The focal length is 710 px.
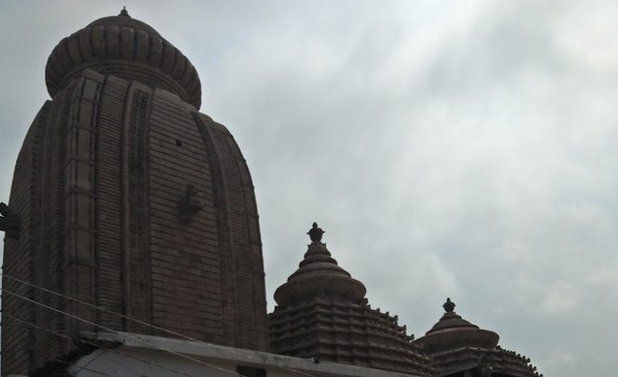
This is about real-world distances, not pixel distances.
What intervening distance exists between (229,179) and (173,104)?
10.5 ft

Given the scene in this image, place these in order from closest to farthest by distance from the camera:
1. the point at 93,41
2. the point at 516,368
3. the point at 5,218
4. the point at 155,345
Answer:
the point at 155,345, the point at 5,218, the point at 93,41, the point at 516,368

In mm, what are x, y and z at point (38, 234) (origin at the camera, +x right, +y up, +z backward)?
(-7598, -1305, -19897)

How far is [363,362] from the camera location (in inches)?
885

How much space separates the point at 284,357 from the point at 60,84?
15.2 metres

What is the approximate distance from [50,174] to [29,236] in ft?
6.56

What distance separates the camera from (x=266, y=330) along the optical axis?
69.2 ft

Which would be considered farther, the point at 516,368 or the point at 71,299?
the point at 516,368

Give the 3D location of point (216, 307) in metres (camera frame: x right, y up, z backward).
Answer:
(-2.60, -3.32, -19.81)

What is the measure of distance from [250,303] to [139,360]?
809 cm

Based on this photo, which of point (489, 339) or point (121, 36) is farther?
point (489, 339)

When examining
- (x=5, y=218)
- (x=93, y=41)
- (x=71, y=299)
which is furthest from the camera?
(x=93, y=41)

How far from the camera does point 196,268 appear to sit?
2006cm

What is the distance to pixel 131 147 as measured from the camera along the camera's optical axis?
2125 cm

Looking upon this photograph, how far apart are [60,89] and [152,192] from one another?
24.3 ft

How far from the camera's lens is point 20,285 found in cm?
1973

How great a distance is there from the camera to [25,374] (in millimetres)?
18419

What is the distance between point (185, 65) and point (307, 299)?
972 centimetres

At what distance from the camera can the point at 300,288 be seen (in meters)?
25.0

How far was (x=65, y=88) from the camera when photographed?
23.5m

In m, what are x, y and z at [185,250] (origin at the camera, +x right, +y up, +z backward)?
(-3.53, -1.77, -20.17)

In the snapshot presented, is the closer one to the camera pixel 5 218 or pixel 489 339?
pixel 5 218

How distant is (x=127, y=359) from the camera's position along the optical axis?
42.8 ft
